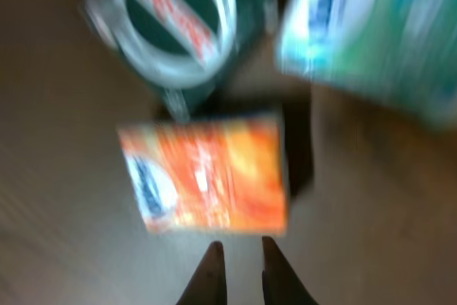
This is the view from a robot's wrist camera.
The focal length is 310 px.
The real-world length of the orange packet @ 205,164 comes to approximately 7 centimetres.
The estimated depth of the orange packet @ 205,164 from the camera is 13 centimetres.
